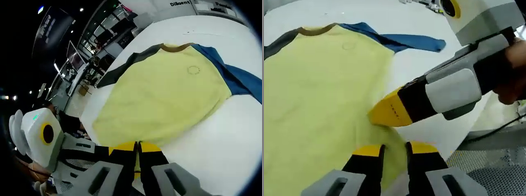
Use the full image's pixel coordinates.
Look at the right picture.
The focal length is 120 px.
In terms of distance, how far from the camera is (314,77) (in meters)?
0.171

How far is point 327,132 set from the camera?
5.44 inches

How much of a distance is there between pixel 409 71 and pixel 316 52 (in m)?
0.215

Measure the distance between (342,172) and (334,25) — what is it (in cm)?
34.1

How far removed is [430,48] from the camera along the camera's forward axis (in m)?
0.347

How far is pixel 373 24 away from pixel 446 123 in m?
0.378

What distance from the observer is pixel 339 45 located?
22.8 cm

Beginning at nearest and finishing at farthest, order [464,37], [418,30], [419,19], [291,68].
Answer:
[464,37] → [291,68] → [418,30] → [419,19]

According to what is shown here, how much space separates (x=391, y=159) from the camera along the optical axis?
14.5 centimetres

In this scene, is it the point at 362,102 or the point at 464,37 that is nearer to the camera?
the point at 464,37

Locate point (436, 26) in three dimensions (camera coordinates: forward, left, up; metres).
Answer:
(0.556, -0.243, 0.404)

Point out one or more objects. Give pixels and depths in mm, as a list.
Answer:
- white tabletop [354, 8]: 416 mm

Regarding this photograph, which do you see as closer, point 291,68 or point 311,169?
point 311,169

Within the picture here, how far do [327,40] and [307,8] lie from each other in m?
0.446

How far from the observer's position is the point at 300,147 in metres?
0.112

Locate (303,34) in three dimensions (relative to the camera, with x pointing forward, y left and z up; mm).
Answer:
(210, 248, 168)

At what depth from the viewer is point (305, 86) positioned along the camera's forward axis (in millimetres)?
157

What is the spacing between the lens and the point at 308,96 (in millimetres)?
152
